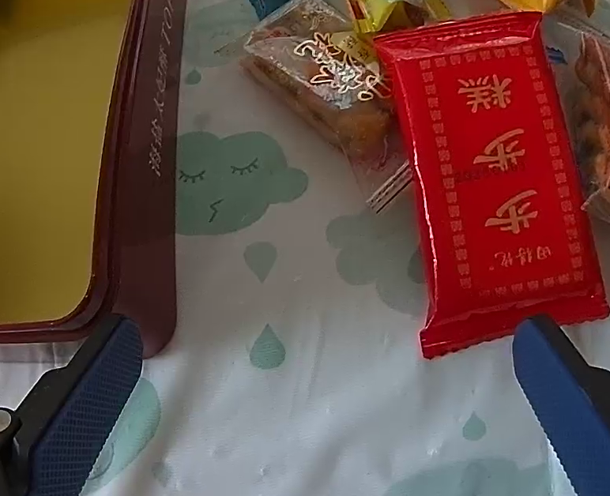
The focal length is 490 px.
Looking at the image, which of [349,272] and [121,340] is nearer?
[121,340]

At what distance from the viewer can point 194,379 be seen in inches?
6.07

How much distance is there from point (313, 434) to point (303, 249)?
0.202 feet

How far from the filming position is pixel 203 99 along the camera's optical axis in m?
0.191

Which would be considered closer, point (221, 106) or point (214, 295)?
point (214, 295)

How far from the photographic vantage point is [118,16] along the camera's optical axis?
0.715 ft

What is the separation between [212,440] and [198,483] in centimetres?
1.6

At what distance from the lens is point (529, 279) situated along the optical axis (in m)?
0.135

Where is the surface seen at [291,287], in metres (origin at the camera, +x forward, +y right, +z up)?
(0.161, -0.005, -0.013)

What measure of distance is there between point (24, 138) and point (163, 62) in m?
0.084

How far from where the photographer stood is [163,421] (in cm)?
15.1

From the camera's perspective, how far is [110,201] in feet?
0.405

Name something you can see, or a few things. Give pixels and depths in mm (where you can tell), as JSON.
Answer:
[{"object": "clear-wrapped cake", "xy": [325, 73]}, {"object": "open toffee tin", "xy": [1, 121], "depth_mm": 206}, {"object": "flat pastry packet", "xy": [498, 176], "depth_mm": 139}]

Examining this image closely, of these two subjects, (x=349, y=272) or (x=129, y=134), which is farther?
(x=349, y=272)

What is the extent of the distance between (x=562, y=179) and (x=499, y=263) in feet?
0.109

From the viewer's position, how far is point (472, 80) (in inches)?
5.59

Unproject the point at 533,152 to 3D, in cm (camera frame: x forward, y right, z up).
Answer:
(13.7, 7.1, 2.8)

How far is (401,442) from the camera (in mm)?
140
